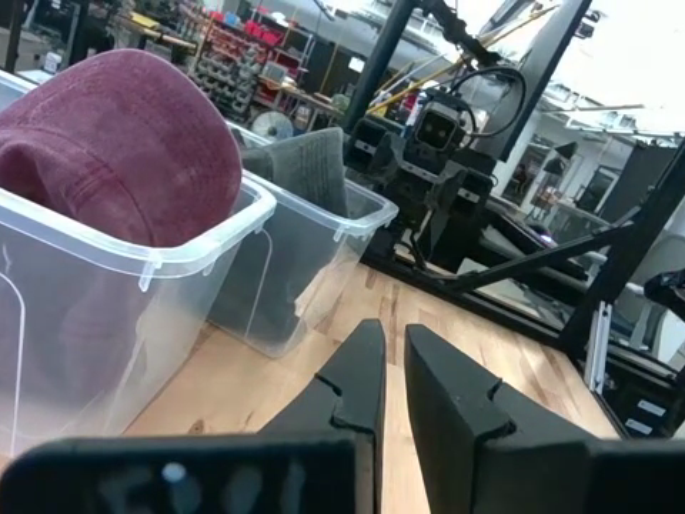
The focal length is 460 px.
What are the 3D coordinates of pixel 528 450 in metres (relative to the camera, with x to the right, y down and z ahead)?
(0.020, 0.020, 0.048)

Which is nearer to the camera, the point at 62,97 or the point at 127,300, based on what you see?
the point at 127,300

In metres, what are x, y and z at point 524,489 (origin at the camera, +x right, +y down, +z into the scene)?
(0.019, 0.025, 0.048)

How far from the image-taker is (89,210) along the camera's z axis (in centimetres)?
30.0

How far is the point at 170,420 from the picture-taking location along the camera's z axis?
34.4 cm

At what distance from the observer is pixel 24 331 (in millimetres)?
238

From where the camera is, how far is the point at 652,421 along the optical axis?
2.724ft

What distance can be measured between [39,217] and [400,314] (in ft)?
1.790

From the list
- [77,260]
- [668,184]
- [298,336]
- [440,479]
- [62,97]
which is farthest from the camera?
[668,184]

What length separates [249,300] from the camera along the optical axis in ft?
1.504

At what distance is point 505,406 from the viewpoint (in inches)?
2.59

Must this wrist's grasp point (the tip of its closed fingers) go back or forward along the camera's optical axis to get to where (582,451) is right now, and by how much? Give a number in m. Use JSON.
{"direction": "back", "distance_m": 0.071}

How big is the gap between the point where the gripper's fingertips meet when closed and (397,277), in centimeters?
72.2

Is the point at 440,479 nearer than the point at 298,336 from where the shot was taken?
Yes

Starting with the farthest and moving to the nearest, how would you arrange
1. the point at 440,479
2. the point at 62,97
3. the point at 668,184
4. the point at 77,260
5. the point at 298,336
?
the point at 668,184 → the point at 298,336 → the point at 62,97 → the point at 77,260 → the point at 440,479

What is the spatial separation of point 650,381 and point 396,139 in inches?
25.73

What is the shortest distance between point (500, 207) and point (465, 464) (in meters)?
1.267

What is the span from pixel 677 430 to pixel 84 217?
3.269 ft

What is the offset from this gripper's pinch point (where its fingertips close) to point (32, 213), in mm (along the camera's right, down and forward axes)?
(-148, -39, 94)

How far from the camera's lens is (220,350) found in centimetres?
44.9

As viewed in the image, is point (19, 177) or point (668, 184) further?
point (668, 184)

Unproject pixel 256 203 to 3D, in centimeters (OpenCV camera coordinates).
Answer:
(-6.2, -3.9, 33.8)

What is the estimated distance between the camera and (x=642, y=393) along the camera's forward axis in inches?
32.19

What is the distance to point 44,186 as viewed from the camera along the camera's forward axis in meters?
0.293

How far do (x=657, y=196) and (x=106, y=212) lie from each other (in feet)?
2.616

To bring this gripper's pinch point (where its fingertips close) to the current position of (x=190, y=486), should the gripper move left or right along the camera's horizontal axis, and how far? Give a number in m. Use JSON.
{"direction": "left", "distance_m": 0.026}

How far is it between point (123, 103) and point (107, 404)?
0.643ft
